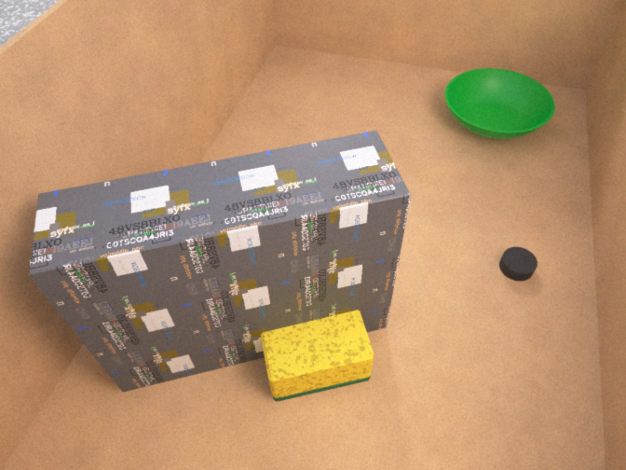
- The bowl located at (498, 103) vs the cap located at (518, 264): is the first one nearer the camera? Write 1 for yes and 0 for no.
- 0
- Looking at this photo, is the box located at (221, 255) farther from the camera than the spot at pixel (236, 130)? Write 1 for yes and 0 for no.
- 0
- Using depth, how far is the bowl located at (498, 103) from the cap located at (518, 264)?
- The distance is about 23.7 cm.
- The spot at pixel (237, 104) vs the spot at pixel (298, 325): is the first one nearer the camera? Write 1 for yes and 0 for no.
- 0
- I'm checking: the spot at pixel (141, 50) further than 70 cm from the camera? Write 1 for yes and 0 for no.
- 0
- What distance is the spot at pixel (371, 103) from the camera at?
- It's roughly 59.3 cm from the lens.
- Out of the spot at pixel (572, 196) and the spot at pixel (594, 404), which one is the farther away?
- My answer is the spot at pixel (572, 196).
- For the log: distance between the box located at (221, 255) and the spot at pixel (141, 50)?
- The distance is about 20.7 cm.
